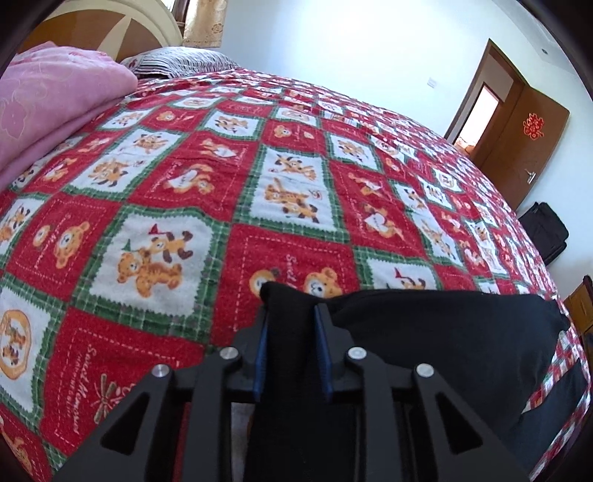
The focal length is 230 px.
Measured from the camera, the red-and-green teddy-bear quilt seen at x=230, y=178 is two hundred one millimetres away.
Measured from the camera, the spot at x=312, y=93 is six hundred seventy-four millimetres away.
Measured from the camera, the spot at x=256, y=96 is four hundred forty-three millimetres away.
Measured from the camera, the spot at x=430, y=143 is seven hundred nineteen millimetres away.
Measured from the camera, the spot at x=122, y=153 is one hundred eighty-eight millimetres away.
